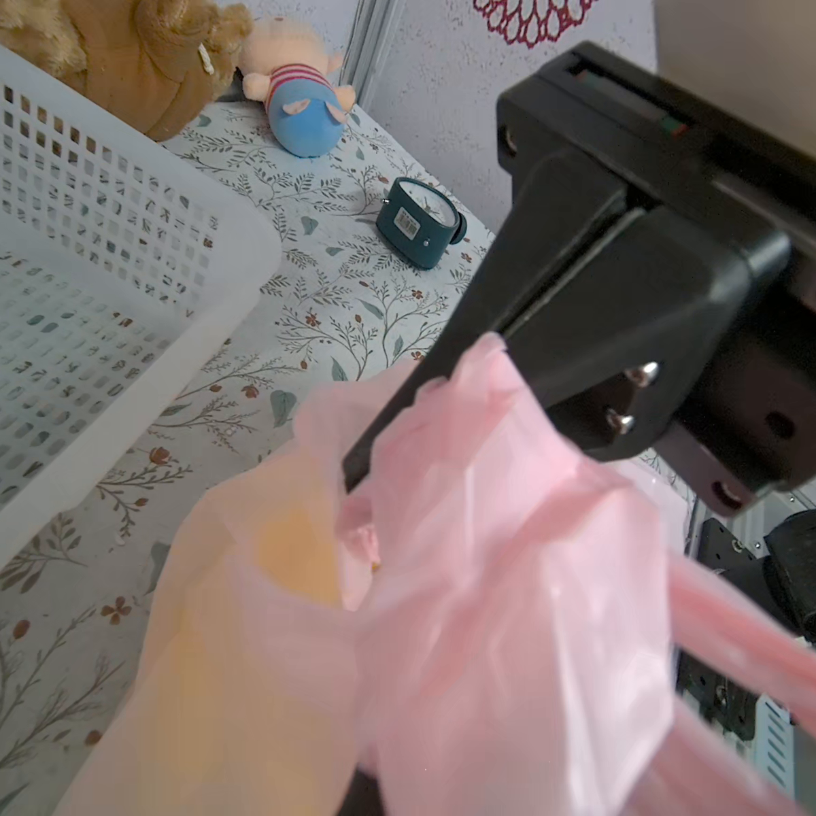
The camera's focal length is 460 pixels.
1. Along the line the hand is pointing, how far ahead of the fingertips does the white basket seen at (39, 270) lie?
~26.1 cm
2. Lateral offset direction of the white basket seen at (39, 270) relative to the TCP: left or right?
Left
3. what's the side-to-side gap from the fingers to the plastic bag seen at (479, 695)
Right 0.6 cm
